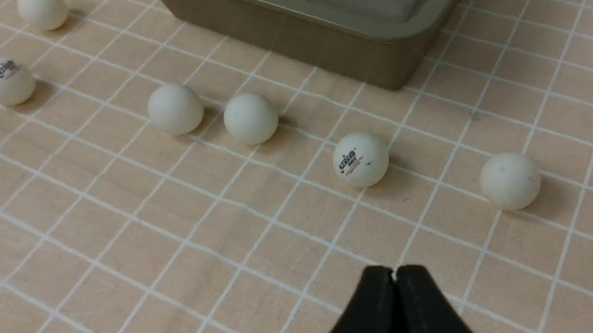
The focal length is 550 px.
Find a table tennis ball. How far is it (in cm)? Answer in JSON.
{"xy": [512, 171], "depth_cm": 36.1}
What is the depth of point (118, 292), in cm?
36.7
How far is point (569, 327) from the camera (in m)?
0.34
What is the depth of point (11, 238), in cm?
39.4
